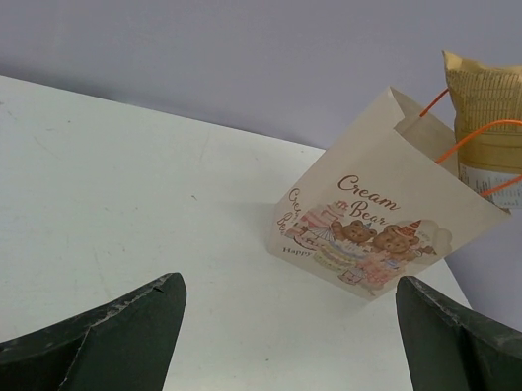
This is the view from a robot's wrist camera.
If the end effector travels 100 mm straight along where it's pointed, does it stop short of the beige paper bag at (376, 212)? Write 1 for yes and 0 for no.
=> 1
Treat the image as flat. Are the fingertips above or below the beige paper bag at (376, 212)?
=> below
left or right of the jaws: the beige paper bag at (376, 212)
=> right
